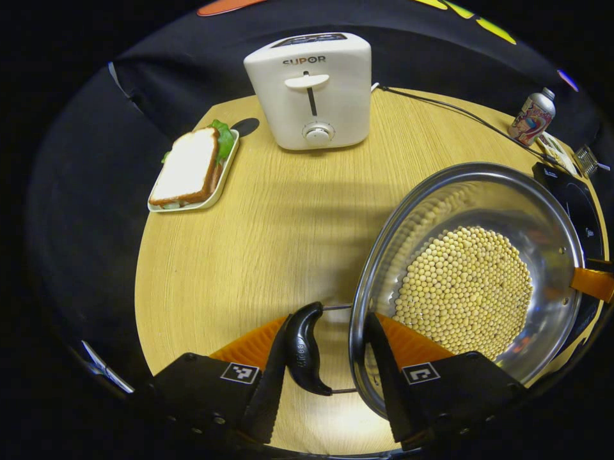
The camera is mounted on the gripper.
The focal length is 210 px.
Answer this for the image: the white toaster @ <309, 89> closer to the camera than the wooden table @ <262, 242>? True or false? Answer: true
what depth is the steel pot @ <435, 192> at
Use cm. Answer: 11.7cm
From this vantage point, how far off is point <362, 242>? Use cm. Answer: 19.1cm
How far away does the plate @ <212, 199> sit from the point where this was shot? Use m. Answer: 0.230m
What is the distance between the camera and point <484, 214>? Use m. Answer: 0.140m
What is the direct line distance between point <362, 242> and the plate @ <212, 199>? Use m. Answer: 0.184m
